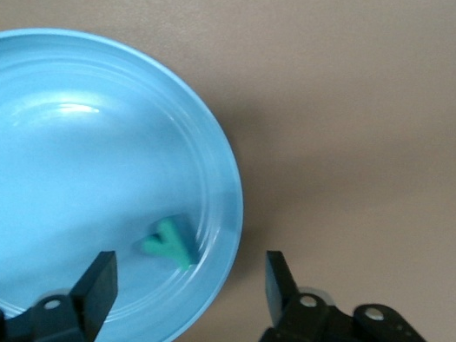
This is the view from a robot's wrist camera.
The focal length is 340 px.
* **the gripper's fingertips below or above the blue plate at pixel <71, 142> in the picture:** Below.
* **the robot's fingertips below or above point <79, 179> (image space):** Below.
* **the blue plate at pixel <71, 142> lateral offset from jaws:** Left by 7.0 cm.
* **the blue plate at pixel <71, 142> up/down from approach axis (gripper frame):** Up by 5.7 cm.
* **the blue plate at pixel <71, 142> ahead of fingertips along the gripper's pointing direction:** 3.2 cm.
